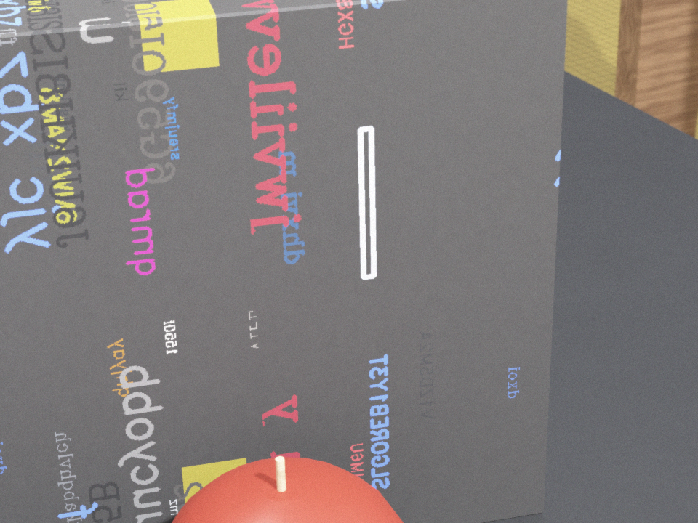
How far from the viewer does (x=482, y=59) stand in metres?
0.424

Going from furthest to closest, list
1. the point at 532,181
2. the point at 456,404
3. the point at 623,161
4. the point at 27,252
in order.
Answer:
the point at 623,161, the point at 456,404, the point at 532,181, the point at 27,252

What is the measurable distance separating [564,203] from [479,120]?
30.2cm

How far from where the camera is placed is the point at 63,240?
1.378 feet

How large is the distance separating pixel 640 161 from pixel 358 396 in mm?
352

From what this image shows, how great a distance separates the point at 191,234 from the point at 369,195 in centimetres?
5.4

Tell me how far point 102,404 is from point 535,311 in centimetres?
13.9

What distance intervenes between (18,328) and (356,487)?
110mm

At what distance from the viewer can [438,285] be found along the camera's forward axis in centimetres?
45.5

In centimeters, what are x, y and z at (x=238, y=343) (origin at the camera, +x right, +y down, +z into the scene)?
(-3.4, 2.5, 44.9)

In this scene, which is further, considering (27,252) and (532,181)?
(532,181)

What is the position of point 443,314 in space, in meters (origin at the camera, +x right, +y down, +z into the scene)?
(0.030, 0.017, 0.461)

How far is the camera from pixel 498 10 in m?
0.418

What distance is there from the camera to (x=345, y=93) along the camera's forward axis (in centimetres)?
41.9

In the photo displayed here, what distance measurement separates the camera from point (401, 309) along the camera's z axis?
17.96 inches

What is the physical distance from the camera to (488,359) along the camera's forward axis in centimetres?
47.2

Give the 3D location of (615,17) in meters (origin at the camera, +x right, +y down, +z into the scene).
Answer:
(0.703, -0.643, 3.863)

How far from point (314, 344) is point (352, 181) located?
2.19 inches

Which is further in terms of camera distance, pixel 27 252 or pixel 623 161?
pixel 623 161

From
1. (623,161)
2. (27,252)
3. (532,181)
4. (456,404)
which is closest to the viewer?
(27,252)

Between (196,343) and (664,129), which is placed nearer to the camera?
(196,343)

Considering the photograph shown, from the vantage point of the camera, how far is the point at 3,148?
0.404 metres

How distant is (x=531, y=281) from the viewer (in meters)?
0.462
